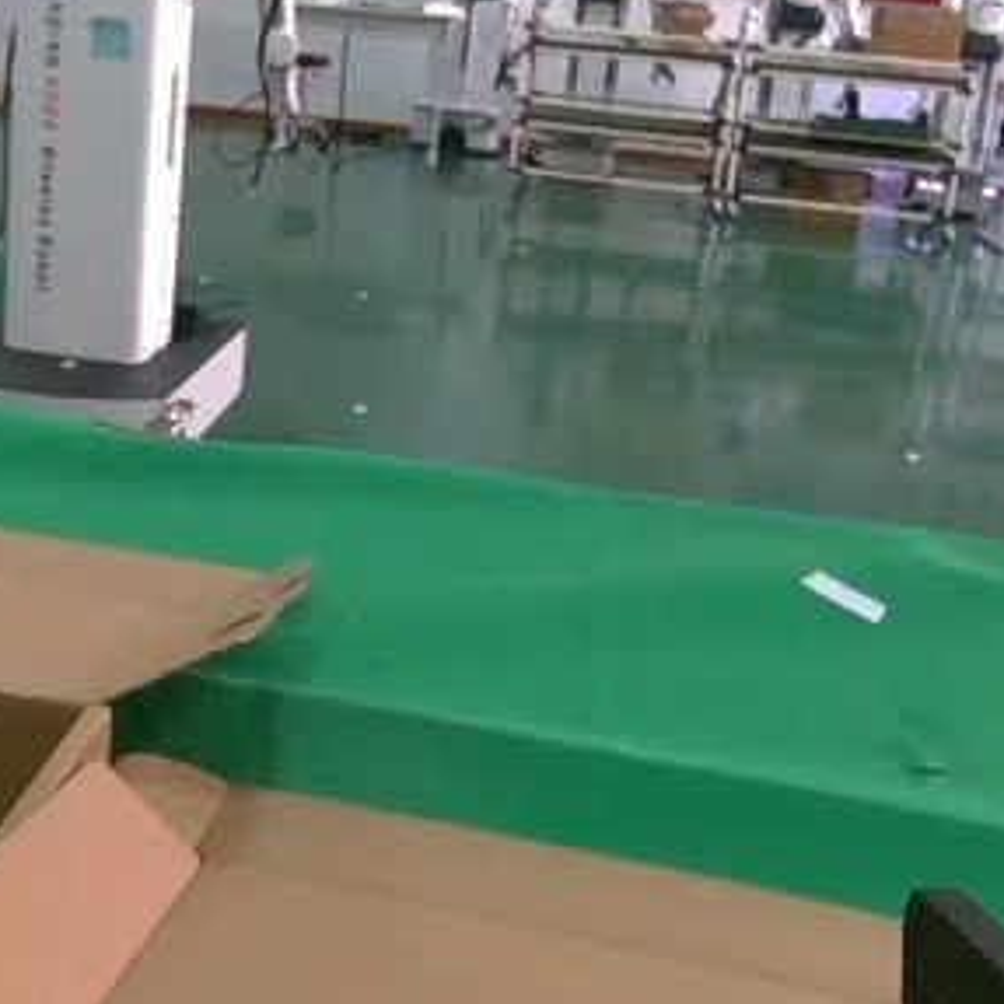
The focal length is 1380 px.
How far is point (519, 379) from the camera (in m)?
3.644
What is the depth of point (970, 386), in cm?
384.0
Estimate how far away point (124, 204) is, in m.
2.550
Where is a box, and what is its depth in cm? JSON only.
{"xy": [907, 29], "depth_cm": 569.6}
